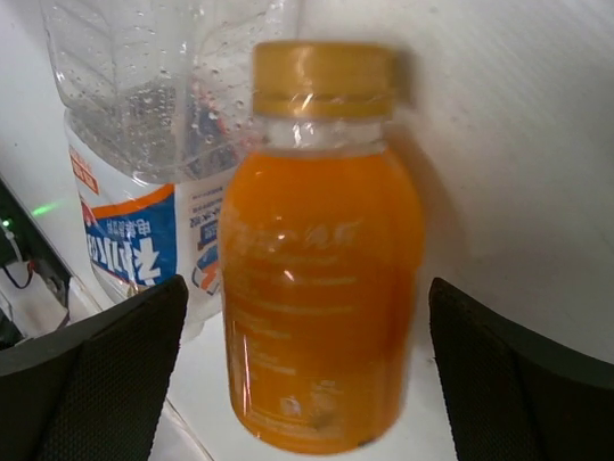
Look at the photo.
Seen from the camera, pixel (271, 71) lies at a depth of 113 mm.
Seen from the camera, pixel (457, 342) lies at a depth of 115 mm.
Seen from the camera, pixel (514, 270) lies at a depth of 136 mm.
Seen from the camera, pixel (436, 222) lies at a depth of 148 mm.
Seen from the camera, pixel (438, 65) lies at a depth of 125 mm.
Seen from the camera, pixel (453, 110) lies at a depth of 128 mm.
